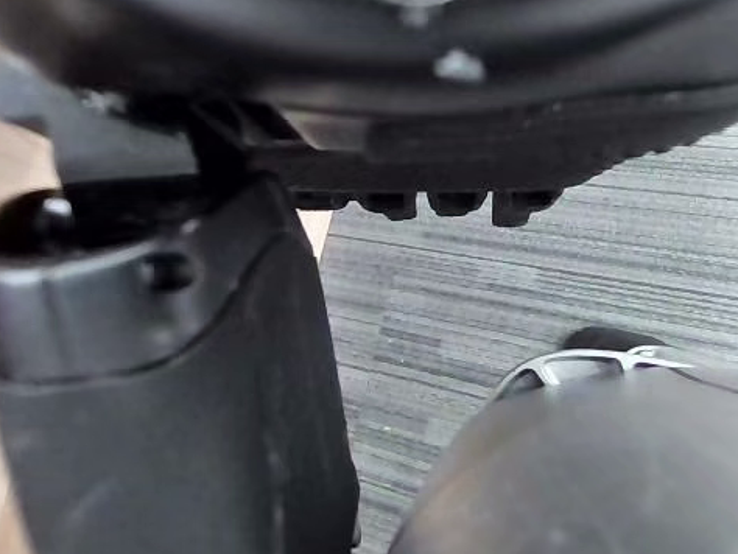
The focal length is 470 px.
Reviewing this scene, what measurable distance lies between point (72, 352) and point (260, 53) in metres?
0.030

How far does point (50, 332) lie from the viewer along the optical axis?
0.133ft

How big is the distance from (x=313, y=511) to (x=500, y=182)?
0.191 feet

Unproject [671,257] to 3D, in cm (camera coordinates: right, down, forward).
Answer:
(36.6, -2.3, 55.7)

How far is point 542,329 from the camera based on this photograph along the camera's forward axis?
59.5 centimetres

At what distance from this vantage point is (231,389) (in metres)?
0.048

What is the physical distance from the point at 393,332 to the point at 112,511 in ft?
2.073

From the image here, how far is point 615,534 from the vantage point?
0.204 feet

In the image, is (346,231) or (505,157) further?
(346,231)

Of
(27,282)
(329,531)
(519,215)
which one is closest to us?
(27,282)

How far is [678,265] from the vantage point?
0.552m

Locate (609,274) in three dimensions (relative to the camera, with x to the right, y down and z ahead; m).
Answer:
(0.301, -0.003, 0.579)

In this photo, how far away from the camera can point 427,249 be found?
677 millimetres

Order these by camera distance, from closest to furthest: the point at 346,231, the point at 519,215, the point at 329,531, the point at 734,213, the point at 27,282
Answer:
the point at 27,282 → the point at 329,531 → the point at 519,215 → the point at 734,213 → the point at 346,231

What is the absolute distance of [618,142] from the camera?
61 millimetres

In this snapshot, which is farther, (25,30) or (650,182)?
(650,182)

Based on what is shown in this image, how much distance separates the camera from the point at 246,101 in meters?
0.052

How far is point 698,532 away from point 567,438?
0.087 ft

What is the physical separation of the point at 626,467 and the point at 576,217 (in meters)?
0.592

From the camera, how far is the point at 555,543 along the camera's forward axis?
6.1 cm

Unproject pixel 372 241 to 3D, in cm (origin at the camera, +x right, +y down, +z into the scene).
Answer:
(0.7, -5.2, 71.2)

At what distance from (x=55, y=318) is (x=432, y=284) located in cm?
63.5

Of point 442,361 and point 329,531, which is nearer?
point 329,531
